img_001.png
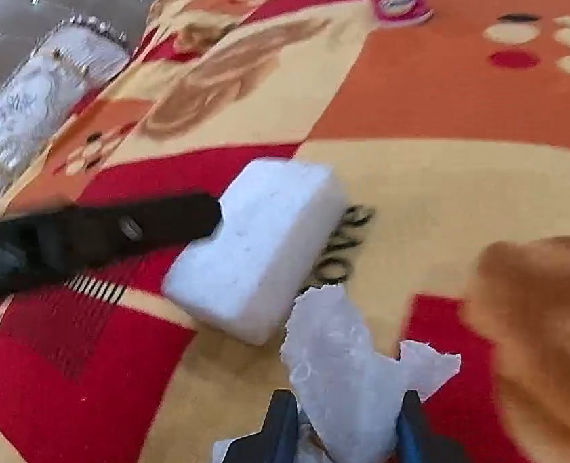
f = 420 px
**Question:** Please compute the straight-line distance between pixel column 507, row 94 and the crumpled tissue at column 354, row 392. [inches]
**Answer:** 8.0 inches

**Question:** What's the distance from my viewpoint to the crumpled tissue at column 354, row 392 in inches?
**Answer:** 3.8 inches

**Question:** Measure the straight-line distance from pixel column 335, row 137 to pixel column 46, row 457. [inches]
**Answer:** 10.4 inches

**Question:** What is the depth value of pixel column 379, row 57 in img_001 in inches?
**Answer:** 11.6 inches

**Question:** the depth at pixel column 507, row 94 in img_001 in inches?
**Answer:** 8.4 inches

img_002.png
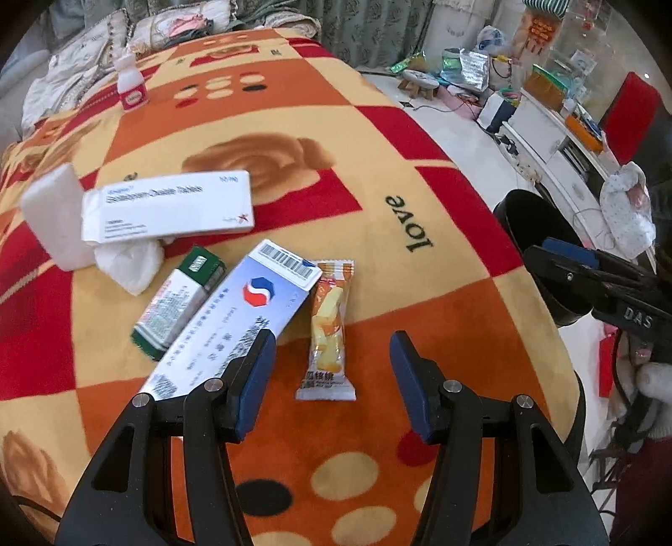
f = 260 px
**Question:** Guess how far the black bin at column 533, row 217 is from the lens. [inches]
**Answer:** 12.3 inches

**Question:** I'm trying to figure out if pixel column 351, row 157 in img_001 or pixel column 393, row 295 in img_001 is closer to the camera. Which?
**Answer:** Pixel column 393, row 295 in img_001

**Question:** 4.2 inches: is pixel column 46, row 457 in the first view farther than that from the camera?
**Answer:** Yes

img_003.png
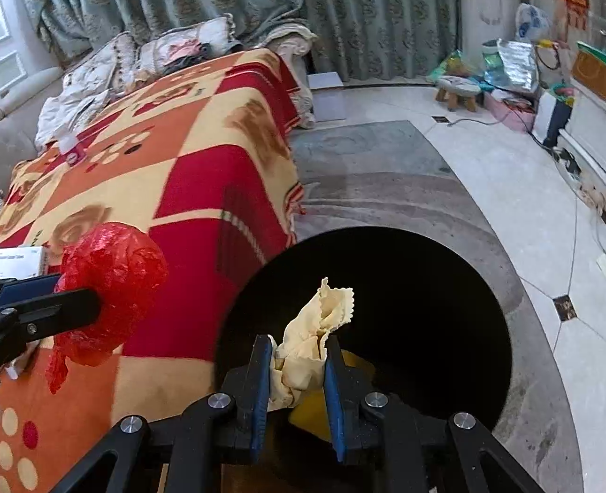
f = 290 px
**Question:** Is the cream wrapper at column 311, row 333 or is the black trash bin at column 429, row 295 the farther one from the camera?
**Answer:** The black trash bin

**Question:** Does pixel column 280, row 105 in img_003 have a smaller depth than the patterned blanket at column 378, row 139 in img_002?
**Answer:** No

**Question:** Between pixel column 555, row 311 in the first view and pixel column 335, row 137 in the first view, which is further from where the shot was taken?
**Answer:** Pixel column 335, row 137 in the first view

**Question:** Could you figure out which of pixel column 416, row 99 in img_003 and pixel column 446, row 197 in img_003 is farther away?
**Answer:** Pixel column 416, row 99 in img_003

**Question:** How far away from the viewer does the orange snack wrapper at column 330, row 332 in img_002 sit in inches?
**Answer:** 5.3 inches

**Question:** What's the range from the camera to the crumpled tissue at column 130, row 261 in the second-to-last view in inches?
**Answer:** 5.1 inches

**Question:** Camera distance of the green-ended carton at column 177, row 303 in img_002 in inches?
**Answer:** 5.1 inches

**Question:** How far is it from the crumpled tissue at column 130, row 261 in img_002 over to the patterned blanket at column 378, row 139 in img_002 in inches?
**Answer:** 10.3 inches

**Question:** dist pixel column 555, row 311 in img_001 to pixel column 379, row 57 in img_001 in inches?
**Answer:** 9.2 inches

